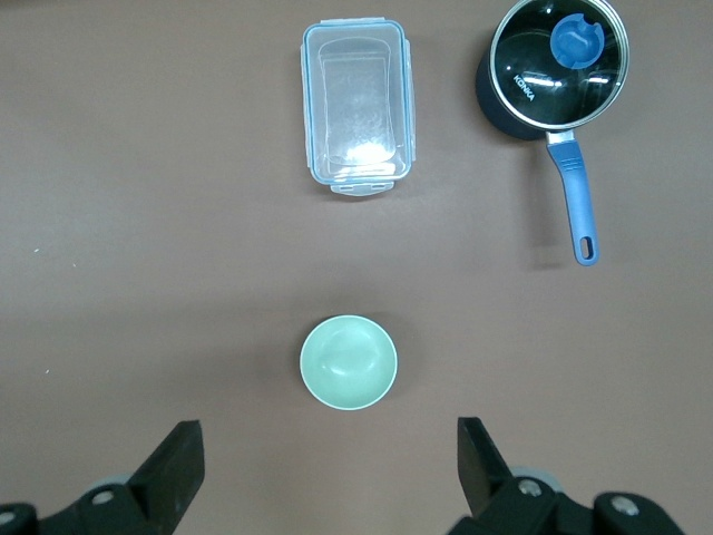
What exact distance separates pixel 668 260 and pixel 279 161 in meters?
0.586

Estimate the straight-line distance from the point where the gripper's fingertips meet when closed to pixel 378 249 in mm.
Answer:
474

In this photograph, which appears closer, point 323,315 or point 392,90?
point 392,90

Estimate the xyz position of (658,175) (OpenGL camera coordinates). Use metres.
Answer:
(0.431, 0.135, -0.614)

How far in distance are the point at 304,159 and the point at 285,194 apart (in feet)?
0.185

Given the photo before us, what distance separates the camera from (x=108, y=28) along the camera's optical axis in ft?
1.974

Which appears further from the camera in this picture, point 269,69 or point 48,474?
point 48,474

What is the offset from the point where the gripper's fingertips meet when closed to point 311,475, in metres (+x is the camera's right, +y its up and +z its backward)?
(-0.063, -0.256, -0.494)

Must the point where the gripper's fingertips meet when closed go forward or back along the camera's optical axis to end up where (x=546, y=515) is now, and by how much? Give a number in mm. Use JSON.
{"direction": "back", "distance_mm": 69}

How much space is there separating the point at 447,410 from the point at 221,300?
37.6 centimetres

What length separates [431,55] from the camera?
1.978 feet

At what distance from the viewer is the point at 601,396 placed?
2.112 ft

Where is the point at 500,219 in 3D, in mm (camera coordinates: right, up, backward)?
(204, 73, -622)

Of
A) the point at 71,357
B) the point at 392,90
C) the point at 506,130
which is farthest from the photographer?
the point at 71,357

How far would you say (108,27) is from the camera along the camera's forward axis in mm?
602

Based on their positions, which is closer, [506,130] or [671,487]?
[506,130]

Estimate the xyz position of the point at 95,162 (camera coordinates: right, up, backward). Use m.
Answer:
(-0.382, 0.155, -0.619)

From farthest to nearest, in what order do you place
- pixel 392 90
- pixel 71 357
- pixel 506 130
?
pixel 71 357
pixel 506 130
pixel 392 90

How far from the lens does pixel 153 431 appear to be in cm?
65.3

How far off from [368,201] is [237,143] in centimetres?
20.4

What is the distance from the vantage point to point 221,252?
2.064 ft

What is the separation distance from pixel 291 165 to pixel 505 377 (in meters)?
0.443

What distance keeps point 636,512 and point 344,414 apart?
0.589 meters

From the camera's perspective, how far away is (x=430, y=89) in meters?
0.607

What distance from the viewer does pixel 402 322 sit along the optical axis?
2.091ft

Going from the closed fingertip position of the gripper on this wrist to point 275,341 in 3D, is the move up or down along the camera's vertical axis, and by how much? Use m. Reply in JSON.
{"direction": "down", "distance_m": 0.048}

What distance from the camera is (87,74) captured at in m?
0.607
